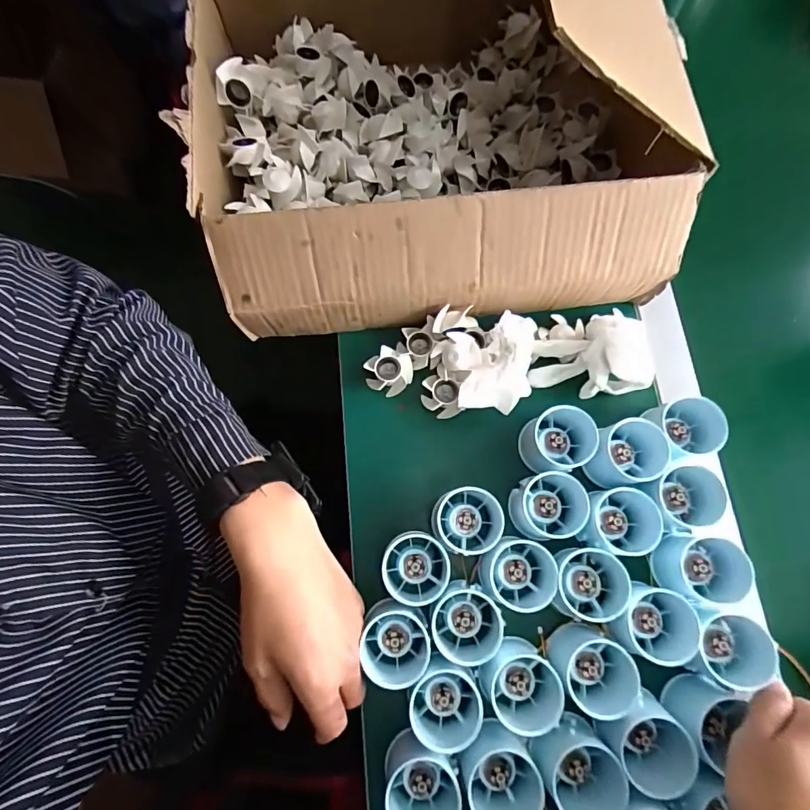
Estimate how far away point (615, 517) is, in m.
0.35
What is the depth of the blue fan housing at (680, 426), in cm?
38.8
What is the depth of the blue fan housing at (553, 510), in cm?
38.4
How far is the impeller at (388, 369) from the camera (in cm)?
43.0
